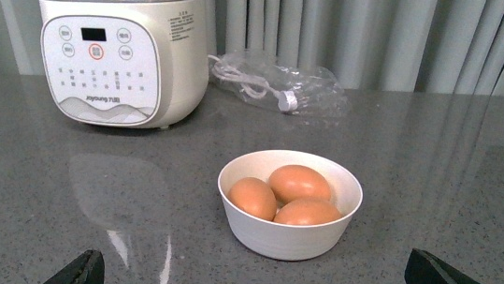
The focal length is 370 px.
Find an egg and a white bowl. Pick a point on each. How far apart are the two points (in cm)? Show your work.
Egg: pixel (251, 195), depth ≈ 30.8 cm
White bowl: pixel (274, 240), depth ≈ 28.0 cm
Offset in the image plane ≈ 3.6 cm
Depth offset = 30.8 − 28.0 = 2.8 cm
Distance = √(offset in the image plane² + depth offset²) = √(3.6² + 2.8²) = 4.6 cm
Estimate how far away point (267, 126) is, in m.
0.538
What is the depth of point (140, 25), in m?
0.414
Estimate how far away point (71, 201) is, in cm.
36.9
